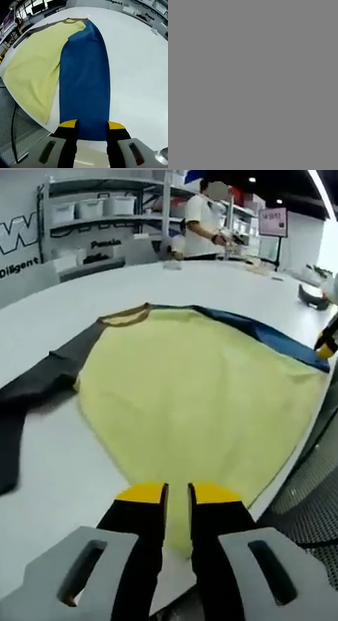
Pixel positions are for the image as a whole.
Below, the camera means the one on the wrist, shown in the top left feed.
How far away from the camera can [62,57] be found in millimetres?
161

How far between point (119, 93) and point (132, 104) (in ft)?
0.128

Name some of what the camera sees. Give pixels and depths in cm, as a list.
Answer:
- blue sleeve (84, 77): 14.8 cm

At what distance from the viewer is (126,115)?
0.379 feet

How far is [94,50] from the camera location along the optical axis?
173 mm

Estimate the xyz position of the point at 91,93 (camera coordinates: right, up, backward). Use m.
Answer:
(0.014, -0.017, -0.136)

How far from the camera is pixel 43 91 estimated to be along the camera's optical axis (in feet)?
0.456

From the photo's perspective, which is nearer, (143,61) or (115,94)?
(115,94)

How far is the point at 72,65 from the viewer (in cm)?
15.7

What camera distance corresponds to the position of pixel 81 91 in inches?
5.41

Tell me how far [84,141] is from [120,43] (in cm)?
28.2

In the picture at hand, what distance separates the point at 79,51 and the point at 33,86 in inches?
5.53

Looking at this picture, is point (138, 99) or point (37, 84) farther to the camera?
point (37, 84)

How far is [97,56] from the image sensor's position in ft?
0.547

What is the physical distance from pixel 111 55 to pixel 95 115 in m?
0.149

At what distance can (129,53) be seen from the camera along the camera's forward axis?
6.99 inches

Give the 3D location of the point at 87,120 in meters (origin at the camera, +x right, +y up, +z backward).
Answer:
(0.005, -0.063, -0.117)
